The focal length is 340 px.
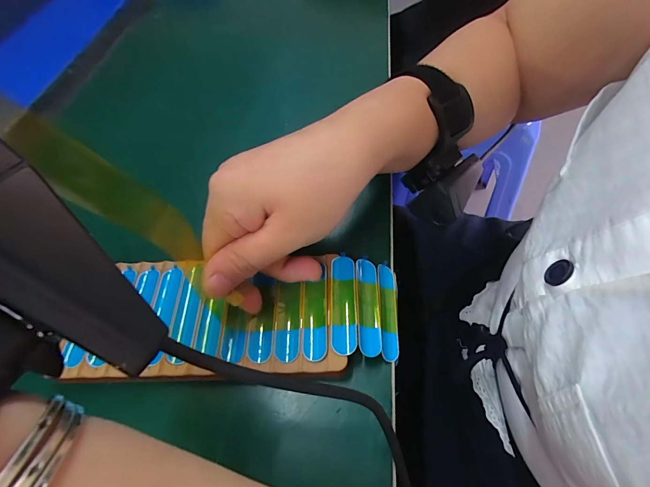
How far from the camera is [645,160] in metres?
0.158

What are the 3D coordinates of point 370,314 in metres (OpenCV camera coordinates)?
(0.027, 0.043, 0.205)

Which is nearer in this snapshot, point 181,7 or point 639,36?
point 639,36

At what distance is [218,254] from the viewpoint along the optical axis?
178mm

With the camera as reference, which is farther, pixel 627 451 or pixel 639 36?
pixel 639 36

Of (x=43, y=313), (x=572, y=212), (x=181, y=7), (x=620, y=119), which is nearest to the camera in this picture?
(x=43, y=313)

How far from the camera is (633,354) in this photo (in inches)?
5.60

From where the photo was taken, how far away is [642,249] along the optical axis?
0.142m

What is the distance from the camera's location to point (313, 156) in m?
0.169

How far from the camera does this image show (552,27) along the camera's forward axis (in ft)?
0.692

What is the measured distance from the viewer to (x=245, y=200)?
167 mm

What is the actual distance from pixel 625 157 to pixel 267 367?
0.209 m

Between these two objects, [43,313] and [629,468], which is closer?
[43,313]

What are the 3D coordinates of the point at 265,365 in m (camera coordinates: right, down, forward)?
(-0.033, 0.068, 0.188)

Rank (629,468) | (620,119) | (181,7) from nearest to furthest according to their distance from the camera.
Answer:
(629,468) → (620,119) → (181,7)

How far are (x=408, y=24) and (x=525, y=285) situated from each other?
714 millimetres

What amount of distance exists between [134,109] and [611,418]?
2.544ft

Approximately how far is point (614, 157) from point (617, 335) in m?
0.086

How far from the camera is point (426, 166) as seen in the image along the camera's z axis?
0.774 feet

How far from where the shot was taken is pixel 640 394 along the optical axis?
130 mm

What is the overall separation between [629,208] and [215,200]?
18.6 centimetres

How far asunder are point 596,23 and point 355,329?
21.6 centimetres

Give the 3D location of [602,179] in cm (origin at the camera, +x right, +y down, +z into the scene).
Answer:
(14.0, -3.2, 17.2)
